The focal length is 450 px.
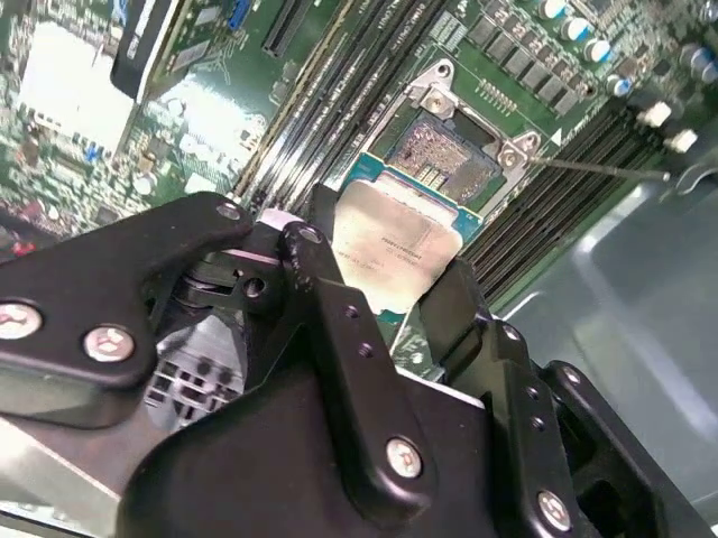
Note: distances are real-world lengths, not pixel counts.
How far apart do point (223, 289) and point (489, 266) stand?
185 mm

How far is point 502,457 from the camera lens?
0.078 meters

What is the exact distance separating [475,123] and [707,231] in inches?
4.39

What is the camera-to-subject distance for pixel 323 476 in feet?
0.204

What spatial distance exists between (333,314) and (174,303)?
0.041 m

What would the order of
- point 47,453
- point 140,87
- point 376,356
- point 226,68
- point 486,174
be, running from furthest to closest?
point 486,174 → point 226,68 → point 140,87 → point 376,356 → point 47,453

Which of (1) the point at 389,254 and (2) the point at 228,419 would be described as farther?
(1) the point at 389,254

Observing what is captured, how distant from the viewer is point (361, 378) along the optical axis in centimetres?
7.2

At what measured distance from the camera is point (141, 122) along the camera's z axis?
214 millimetres

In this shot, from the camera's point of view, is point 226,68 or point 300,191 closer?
point 226,68

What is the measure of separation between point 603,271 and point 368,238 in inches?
5.88

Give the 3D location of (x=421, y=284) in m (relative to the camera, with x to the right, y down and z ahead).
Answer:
(0.022, 0.006, 0.155)

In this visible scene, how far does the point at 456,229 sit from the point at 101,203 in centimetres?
19.4

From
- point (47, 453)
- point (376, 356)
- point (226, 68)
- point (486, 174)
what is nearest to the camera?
point (47, 453)

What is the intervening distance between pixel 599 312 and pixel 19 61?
0.293 meters

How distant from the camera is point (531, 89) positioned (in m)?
0.203

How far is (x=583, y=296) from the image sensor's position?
228mm

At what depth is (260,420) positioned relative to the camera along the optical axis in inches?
2.57

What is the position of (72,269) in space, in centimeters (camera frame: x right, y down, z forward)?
(-4.4, 0.1, 6.8)

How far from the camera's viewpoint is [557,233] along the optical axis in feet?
0.801

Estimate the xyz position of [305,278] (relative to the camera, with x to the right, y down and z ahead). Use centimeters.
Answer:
(-1.1, 0.3, 9.5)

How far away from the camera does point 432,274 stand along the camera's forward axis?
0.499ft
